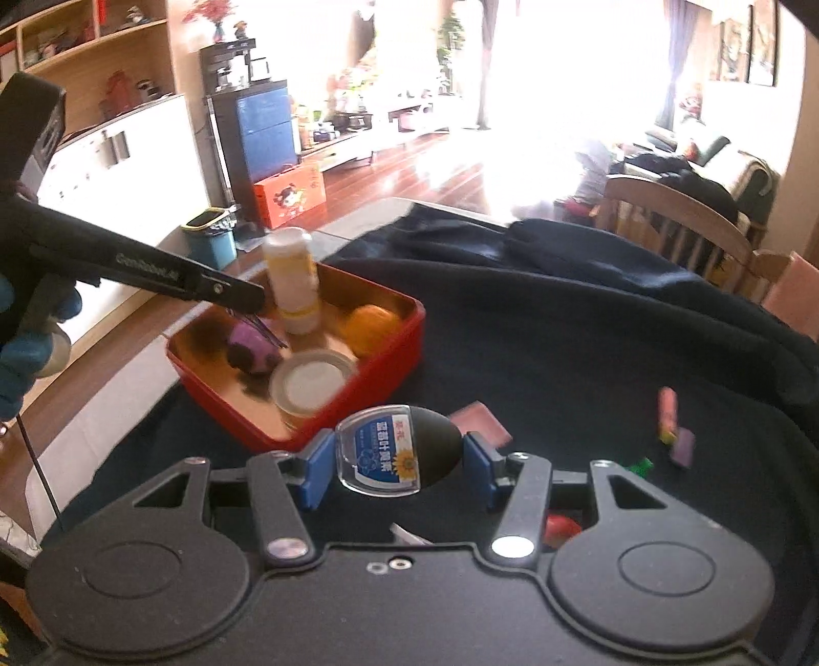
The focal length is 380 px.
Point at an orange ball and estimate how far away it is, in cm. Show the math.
Position in the image: (371, 325)
Edge pixels: (349, 347), (386, 309)
Size in the image = sqrt((386 - 349)**2 + (347 - 309)**2) = 53 px
Physical size ~ 4.7 cm
Distance from the camera = focal length * physical size / size in the image = 380 * 4.7 / 53 = 33.7 cm
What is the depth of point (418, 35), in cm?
298.1
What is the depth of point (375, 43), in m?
2.597
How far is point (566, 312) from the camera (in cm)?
38.7
